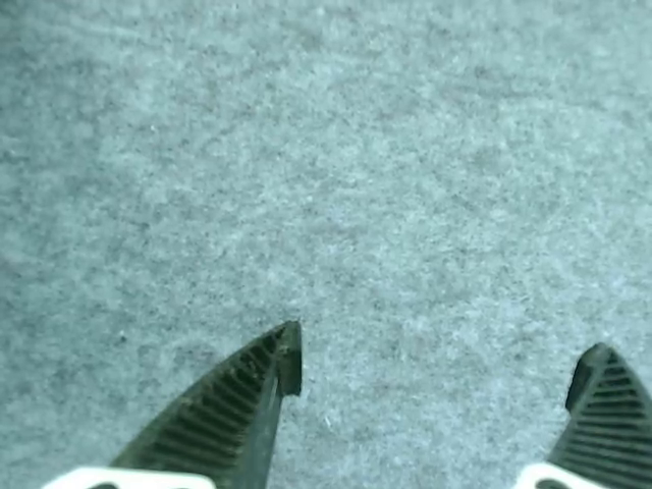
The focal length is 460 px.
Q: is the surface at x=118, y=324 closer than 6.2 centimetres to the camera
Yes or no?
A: No
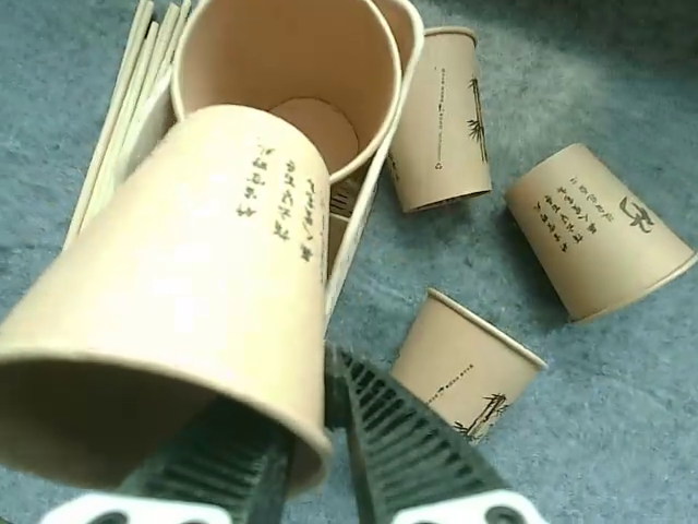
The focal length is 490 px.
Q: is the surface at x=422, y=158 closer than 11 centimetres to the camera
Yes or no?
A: No
